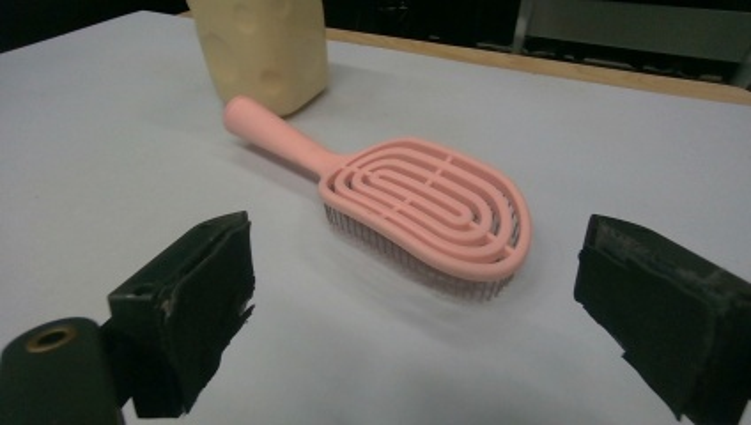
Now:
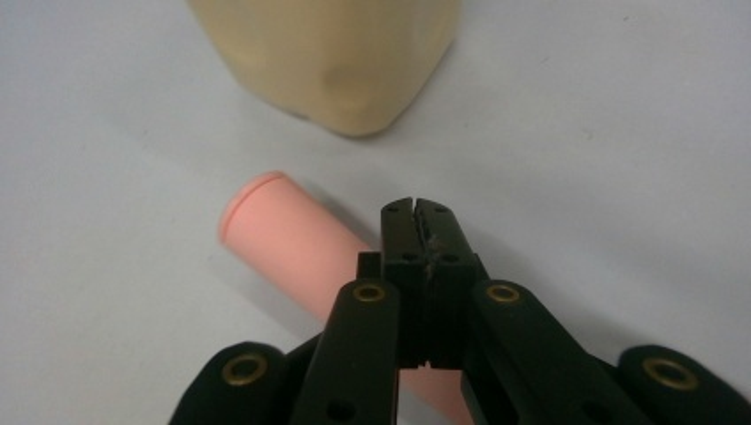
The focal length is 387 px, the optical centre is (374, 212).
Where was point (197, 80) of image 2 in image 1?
[197, 107]
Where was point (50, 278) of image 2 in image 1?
[110, 171]
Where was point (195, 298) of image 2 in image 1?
[191, 171]
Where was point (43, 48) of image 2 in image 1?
[109, 100]
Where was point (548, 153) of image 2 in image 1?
[366, 120]
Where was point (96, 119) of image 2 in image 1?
[139, 121]
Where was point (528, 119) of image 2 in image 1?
[359, 111]
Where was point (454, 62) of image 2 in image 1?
[328, 97]
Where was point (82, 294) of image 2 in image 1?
[128, 175]
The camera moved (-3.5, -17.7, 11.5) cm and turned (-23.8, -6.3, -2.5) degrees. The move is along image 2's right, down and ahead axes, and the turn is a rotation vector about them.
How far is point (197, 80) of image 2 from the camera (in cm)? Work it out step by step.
Same point in image 1: (197, 107)
Lens distortion: small
Without the rotation = (197, 107) rotated by (23.8, 6.3, 2.5) degrees = (221, -99)
Shift in y = -99 - 80 = -179 px
Pixels from centre = -99 - 212 = -311 px
Depth = (focal length × move down - pixels from centre × move ahead) / shift = (387 × (-17.7) - (-311) × 11.5) / (-179) = (-6849.9 - (-3576.5)) / (-179) = -3273.4 / (-179) = 18.3 cm
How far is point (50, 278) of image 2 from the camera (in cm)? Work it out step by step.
Same point in image 1: (110, 171)
Lens distortion: small
Without the rotation = (110, 171) rotated by (23.8, 6.3, 2.5) degrees = (142, -13)
Shift in y = -13 - 278 = -291 px
Pixels from centre = -13 - 212 = -225 px
Depth = (focal length × move down - pixels from centre × move ahead) / shift = (387 × (-17.7) - (-225) × 11.5) / (-291) = (-6849.9 - (-2587.5)) / (-291) = -4262.4 / (-291) = 14.6 cm
